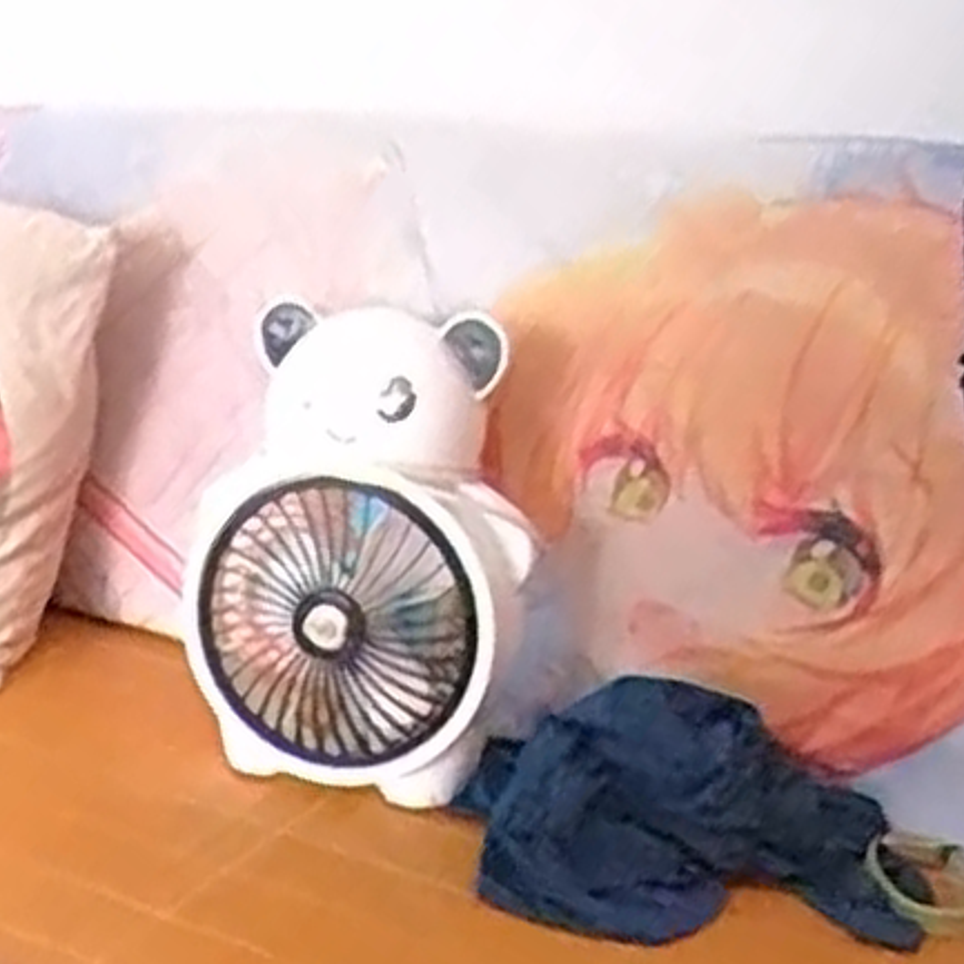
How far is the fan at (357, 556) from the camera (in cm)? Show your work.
Endpoints: (396, 308), (396, 807)
Real size ≈ 32.8 cm
Apparent size = 807 - 308 = 499 px
Focal length ≈ 1500 px
Distance from the camera = focal length × real size / apparent size = 1500 × 32.8 / 499 = 98.6 cm
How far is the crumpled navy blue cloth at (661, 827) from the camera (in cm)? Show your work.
Endpoints: (454, 806), (886, 815)
Real size ≈ 26.5 cm
Apparent size = √((886 - 454)² + (815 - 806)²) = 432 px
Distance from the camera = focal length × real size / apparent size = 1500 × 26.5 / 432 = 92.0 cm
